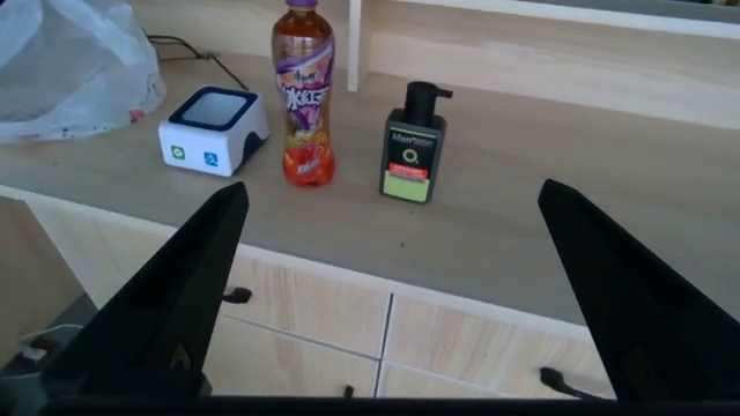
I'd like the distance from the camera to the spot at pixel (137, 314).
69 mm.
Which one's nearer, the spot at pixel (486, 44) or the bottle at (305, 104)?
The bottle at (305, 104).
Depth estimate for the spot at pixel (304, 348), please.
498 mm.
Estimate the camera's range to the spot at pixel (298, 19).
343 mm.
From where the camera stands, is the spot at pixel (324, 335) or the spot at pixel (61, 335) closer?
The spot at pixel (324, 335).
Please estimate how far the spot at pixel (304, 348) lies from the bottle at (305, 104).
314 mm.
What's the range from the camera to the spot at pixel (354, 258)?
375 mm.
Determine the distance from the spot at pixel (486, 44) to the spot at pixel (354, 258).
493 mm.
